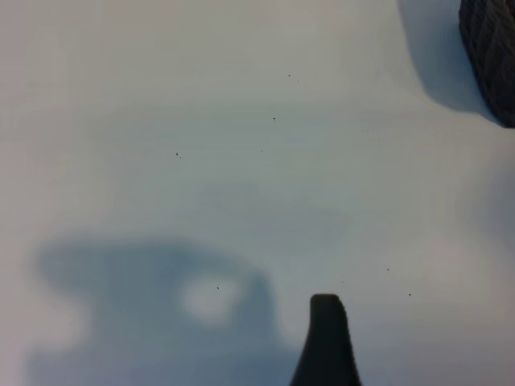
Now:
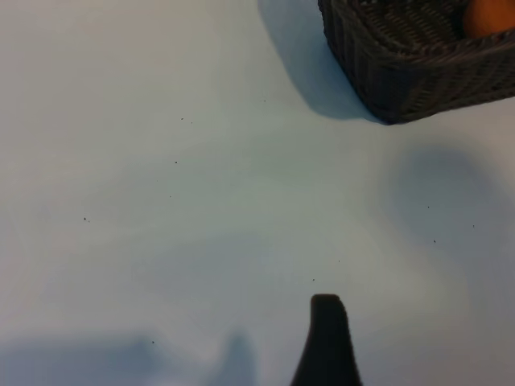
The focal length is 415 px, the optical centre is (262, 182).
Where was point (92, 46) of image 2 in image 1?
out of view
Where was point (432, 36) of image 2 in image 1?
out of view
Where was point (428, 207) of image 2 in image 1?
out of view
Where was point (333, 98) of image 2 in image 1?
[451, 87]
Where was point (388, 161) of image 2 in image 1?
[497, 167]
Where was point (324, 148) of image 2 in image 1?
[429, 138]
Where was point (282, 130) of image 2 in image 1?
[389, 111]
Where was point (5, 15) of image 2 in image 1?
out of view
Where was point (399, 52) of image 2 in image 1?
out of view
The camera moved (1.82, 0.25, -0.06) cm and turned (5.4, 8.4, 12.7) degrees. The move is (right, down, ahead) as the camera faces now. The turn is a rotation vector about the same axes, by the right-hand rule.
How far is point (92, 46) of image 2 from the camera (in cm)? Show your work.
In image 1: out of view, so can't triangulate
Depth ~ 31.6 cm
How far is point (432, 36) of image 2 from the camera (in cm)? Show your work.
In image 1: out of view, so can't triangulate
Depth ~ 32.1 cm
